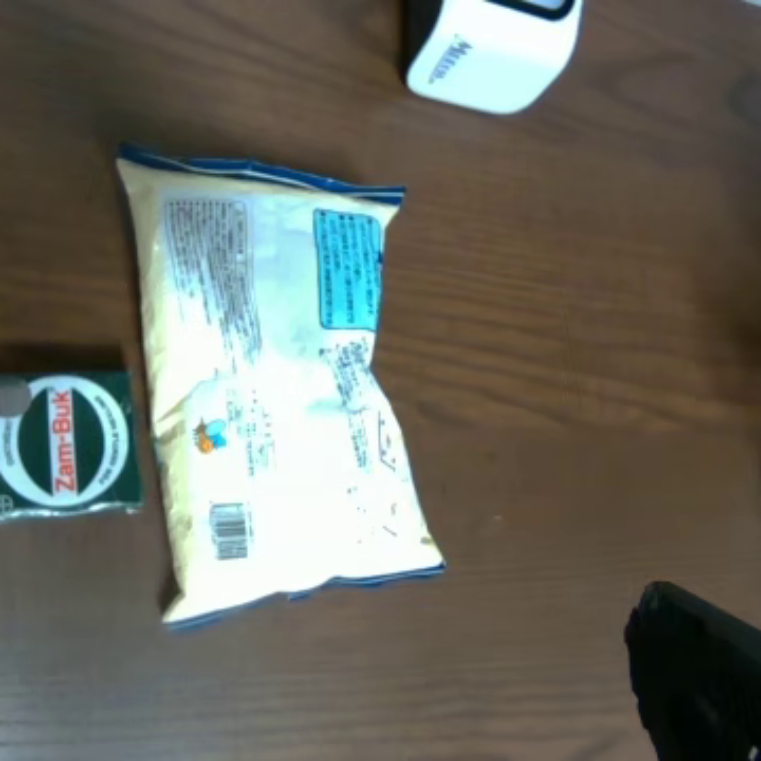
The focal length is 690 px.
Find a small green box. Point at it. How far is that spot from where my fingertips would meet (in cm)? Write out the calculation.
Where the fingertips would meet: pixel (288, 624), depth: about 9.5 cm
Small green box: pixel (62, 415), depth: about 29.5 cm
Ahead = object depth - fingertip depth = 29.5 - 9.5 = 20.0 cm
Right of the fingertips: about -9.9 cm
Down from the fingertips: about -1.9 cm
Total distance = sqrt(ahead^2 + right^2 + down^2) = sqrt(20.0^2 + (-9.9)^2 + (-1.9)^2) = 22.4 cm
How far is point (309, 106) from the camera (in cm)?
39.2
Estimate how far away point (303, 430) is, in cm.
30.8
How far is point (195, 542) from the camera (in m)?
0.30
